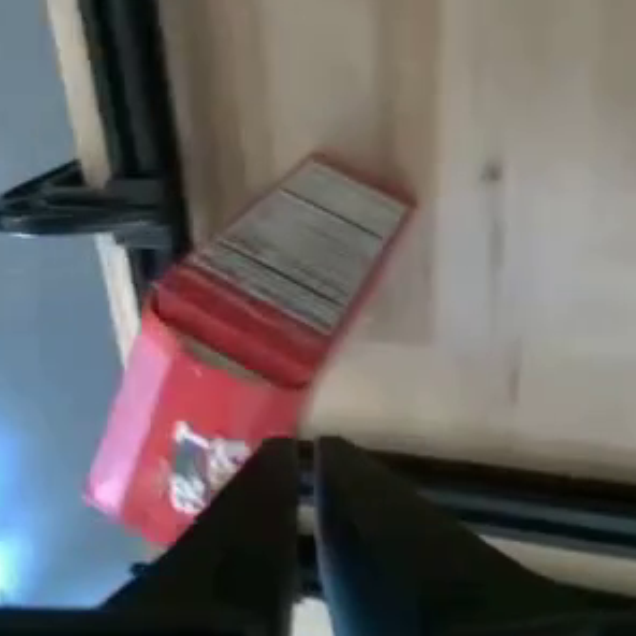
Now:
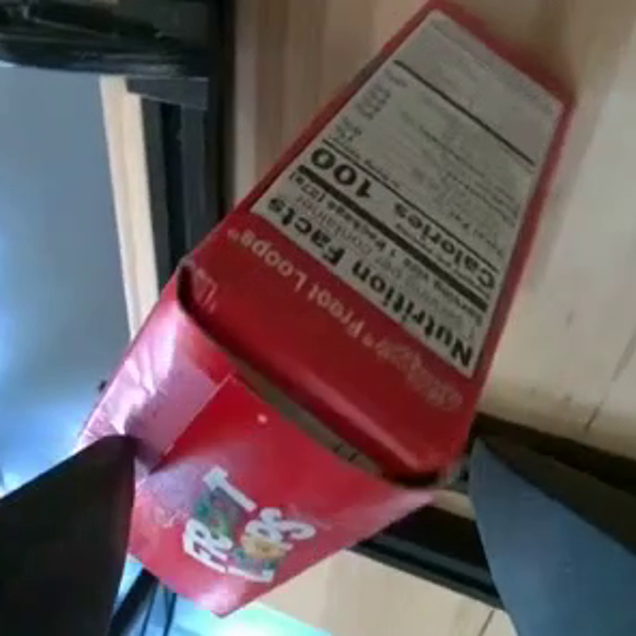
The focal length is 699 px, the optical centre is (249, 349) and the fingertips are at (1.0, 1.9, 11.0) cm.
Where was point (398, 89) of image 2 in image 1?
[285, 203]
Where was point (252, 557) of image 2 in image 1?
[216, 489]
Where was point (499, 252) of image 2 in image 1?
[352, 280]
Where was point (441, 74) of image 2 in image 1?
[316, 195]
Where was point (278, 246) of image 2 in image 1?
[206, 276]
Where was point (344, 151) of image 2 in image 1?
[248, 234]
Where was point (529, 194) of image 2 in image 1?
[377, 252]
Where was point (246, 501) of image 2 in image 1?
[202, 441]
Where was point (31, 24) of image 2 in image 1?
[48, 209]
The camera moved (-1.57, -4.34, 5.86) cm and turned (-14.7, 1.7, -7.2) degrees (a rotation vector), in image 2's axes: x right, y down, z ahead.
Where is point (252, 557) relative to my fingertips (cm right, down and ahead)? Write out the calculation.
Same point in image 1: (216, 489)
Lens distortion: small
Without the rotation = (216, 489) rotated by (14.7, -1.7, 7.2) degrees = (190, 302)
Parallax in y = 302 - 557 = -255 px
Pixels from centre = 302 - 349 = -47 px
Depth = (focal length * move down - pixels from centre * move ahead) / parallax = (699 * (-4.34) - (-47) * 5.86) / (-255) = (-3033.66 - (-275.42)) / (-255) = -2758.24 / (-255) = 10.8 cm
Right of the camera = (x - centre x) * depth / focal length = (252 - 249) * 10.8 / 699 = 0.0 cm
Down from the camera = (y - centre y) * depth / focal length = (557 - 349) * 10.8 / 699 = 3.2 cm
From the fingertips = (right, down, depth) - fingertips = (0.0, 3.2, 10.8) - (1.0, 1.9, 11.0) = (-1.0, 1.3, -0.2) cm
Between the fingers? maybe
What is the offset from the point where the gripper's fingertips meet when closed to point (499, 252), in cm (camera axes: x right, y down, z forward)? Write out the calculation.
Same point in image 1: (352, 280)
Lens distortion: small
Without the rotation = (352, 280) rotated by (14.7, -1.7, 7.2) degrees = (356, 104)
Parallax in y = 104 - 252 = -148 px
Pixels from centre = 104 - 349 = -245 px
Depth = (focal length * move down - pixels from centre * move ahead) / parallax = (699 * (-4.34) - (-245) * 5.86) / (-148) = (-3033.66 - (-1435.7)) / (-148) = -1597.96 / (-148) = 10.8 cm
Right of the camera = (x - centre x) * depth / focal length = (499 - 249) * 10.8 / 699 = 3.9 cm
Down from the camera = (y - centre y) * depth / focal length = (252 - 349) * 10.8 / 699 = -1.5 cm
From the fingertips = (right, down, depth) - fingertips = (3.9, -1.5, 10.8) - (1.0, 1.9, 11.0) = (2.9, -3.4, -0.2) cm
Between the fingers? no
